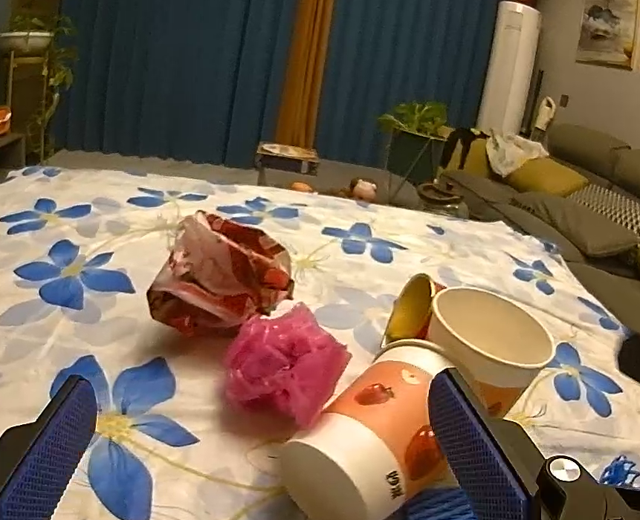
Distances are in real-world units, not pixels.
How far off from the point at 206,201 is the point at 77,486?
41.8cm

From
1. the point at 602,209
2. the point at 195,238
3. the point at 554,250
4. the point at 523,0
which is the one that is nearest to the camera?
the point at 195,238

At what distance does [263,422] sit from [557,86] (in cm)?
358.0

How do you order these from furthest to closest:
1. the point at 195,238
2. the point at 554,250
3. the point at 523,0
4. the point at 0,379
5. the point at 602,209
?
1. the point at 523,0
2. the point at 602,209
3. the point at 554,250
4. the point at 195,238
5. the point at 0,379

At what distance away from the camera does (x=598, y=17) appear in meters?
2.384

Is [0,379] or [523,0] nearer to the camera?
[0,379]

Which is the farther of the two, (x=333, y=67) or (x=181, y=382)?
(x=333, y=67)

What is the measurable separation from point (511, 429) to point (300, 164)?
176.8 cm

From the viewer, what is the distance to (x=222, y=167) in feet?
10.349

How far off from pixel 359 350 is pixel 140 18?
3.224 m

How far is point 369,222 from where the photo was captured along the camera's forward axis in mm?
593

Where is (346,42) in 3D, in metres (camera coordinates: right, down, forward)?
(0.230, -1.577, 3.038)

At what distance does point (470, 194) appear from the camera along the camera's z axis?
2364mm

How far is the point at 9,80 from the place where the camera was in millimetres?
1696

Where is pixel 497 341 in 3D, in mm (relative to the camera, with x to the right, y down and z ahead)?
(101, 45, 238)

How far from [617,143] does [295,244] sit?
2602 mm

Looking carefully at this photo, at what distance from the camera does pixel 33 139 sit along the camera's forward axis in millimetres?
1938

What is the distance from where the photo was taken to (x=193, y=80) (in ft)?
9.717

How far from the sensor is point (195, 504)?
6.94 inches

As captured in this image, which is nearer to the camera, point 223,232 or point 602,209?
point 223,232

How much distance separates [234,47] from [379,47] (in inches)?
41.77

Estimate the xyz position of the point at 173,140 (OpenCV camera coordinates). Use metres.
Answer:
(-1.054, -0.882, 3.104)

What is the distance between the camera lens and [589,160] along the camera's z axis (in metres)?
2.365
